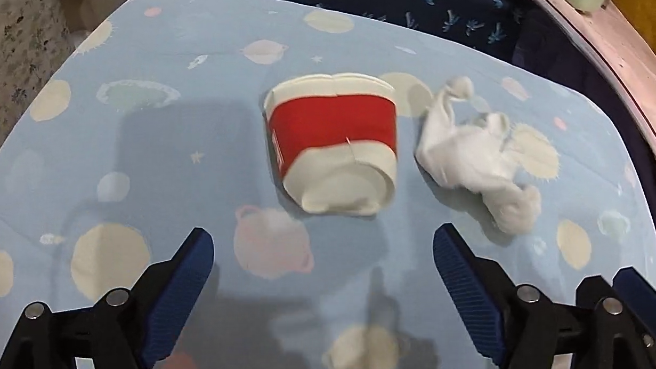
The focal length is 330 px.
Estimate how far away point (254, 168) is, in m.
0.200
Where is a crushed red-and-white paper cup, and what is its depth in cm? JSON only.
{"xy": [332, 146], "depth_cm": 16.6}
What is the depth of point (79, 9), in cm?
62.9
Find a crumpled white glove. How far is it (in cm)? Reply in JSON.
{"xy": [474, 155], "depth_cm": 19.8}
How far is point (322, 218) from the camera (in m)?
0.183
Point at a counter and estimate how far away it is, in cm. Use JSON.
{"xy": [53, 218], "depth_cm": 15.1}
